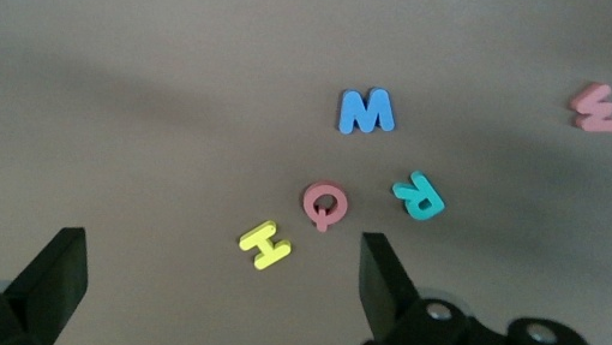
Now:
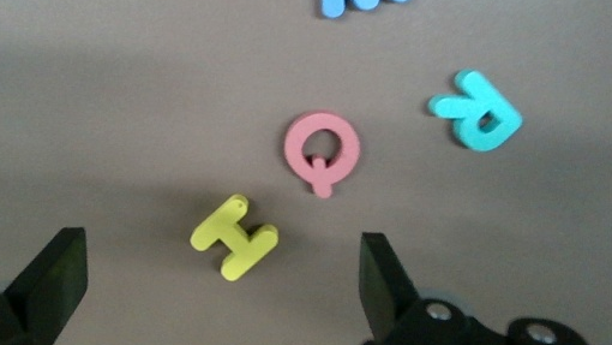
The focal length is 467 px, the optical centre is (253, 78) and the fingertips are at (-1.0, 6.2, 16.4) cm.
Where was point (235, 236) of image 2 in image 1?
[265, 244]
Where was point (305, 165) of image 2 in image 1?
[313, 211]
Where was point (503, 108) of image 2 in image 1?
[434, 198]
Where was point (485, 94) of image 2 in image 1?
[425, 188]
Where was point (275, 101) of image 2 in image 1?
[301, 173]
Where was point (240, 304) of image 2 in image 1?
[263, 283]
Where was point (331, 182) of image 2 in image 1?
[327, 223]
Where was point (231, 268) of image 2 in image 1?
[260, 262]
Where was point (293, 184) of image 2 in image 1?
[304, 221]
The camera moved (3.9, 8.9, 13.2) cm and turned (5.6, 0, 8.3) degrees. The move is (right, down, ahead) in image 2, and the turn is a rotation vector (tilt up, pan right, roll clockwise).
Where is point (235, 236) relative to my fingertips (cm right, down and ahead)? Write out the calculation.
In image 1: (265, 244)
Lens distortion: small
Corrected for the turn = (265, 244) rotated by (-5.6, 0, -8.3) degrees = (294, 294)
Disparity in x = 294 − 235 = 59 px
Pixels from centre = 294 − 253 = 41 px
Depth = (focal length × move right − pixels from centre × move ahead) / disparity = (467 × 3.9 − 41 × 13.2) / 59 = (1821.3 − 541.2) / 59 = 1280.1 / 59 = 21.7 cm
Right of the camera = (x − centre x) × depth / focal length = (235 − 253) × 21.7 / 467 = -0.8 cm
Down from the camera = (y − centre y) × depth / focal length = (236 − 78) × 21.7 / 467 = 7.3 cm
Offset = (right, down, depth) − fingertips = (-0.8, 7.3, 21.7) − (-1.0, 6.2, 16.4) = (0.2, 1.1, 5.3) cm
Would closing now pinch that exact spot? no
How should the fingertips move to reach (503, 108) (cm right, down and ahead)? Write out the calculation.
In image 1: (434, 198)
Lens distortion: small
Corrected for the turn = (434, 198) rotated by (-5.6, 0, -8.3) degrees = (458, 219)
Disparity in y = 219 − 108 = 111 px
Pixels from centre = 219 − 78 = 141 px
Depth = (focal length × move down − pixels from centre × move ahead) / disparity = (467 × 8.9 − 141 × 13.2) / 111 = (4156.3 − 1861.2) / 111 = 2295.1 / 111 = 20.7 cm
Right of the camera = (x − centre x) × depth / focal length = (503 − 253) × 20.7 / 467 = 11.1 cm
Down from the camera = (y − centre y) × depth / focal length = (108 − 78) × 20.7 / 467 = 1.3 cm
Offset = (right, down, depth) − fingertips = (11.1, 1.3, 20.7) − (-1.0, 6.2, 16.4) = (12.1, -4.9, 4.3) cm
Would closing now pinch that exact spot? no
